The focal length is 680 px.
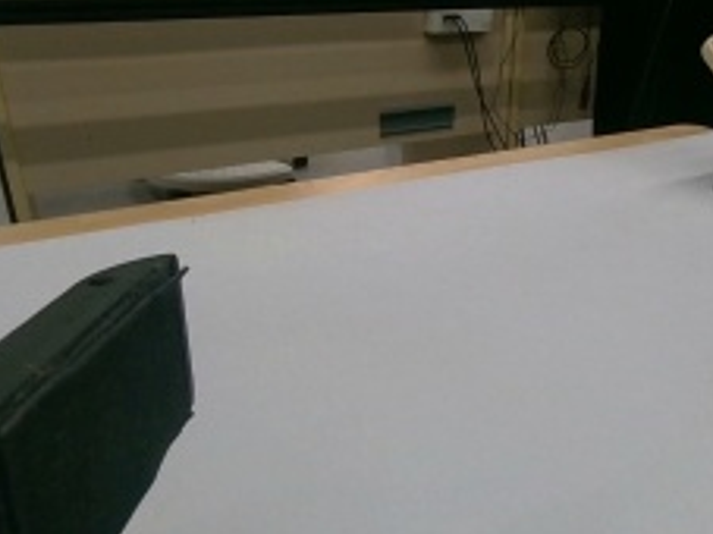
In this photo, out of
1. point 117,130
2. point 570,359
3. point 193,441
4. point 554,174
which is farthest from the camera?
point 117,130

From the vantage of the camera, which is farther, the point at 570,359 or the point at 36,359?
the point at 570,359

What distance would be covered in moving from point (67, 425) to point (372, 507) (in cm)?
17.4

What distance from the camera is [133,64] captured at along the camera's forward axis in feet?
4.59

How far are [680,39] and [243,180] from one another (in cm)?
131.7

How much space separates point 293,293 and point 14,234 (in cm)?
24.4

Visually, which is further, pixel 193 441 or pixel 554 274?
pixel 554 274

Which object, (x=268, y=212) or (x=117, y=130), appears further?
(x=117, y=130)

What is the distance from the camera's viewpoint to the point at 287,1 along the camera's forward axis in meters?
1.15

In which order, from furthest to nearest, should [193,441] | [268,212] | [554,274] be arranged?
[268,212], [554,274], [193,441]

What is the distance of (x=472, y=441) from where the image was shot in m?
0.26

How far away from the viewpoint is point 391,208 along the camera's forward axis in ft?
1.57

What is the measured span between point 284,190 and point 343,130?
109.1 centimetres

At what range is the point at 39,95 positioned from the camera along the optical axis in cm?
136.1

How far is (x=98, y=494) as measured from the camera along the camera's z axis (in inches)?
3.00

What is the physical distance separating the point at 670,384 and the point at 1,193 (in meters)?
1.39

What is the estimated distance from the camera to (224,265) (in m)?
0.40

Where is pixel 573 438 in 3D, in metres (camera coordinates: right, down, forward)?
(0.082, 0.065, 0.252)

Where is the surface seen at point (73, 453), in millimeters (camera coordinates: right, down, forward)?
(-28, 18, 72)

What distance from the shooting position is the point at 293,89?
5.067 ft

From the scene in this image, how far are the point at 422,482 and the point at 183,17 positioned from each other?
1011mm

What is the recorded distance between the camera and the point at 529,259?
15.66 inches

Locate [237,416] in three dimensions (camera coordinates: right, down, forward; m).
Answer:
(-0.046, 0.058, 0.276)
